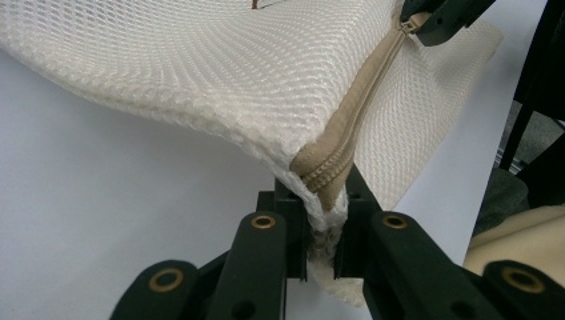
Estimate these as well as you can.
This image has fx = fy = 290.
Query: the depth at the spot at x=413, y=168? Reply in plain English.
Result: The spot at x=413, y=168 lies at roughly 17.1 centimeters from the camera.
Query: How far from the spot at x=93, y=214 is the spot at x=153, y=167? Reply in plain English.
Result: The real-world distance between the spot at x=153, y=167 and the spot at x=93, y=214 is approximately 3.4 centimeters.
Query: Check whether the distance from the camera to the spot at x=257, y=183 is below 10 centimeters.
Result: no
